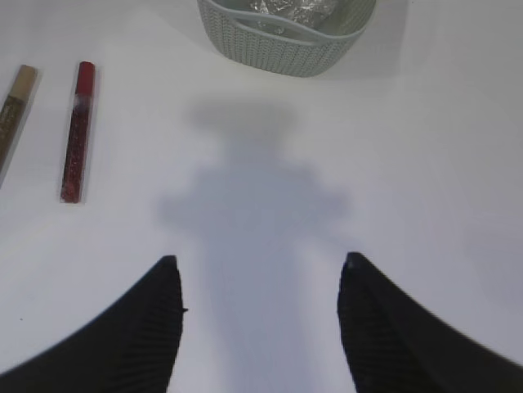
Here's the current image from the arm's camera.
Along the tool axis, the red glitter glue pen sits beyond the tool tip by 24.7 centimeters.
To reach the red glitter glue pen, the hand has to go left.
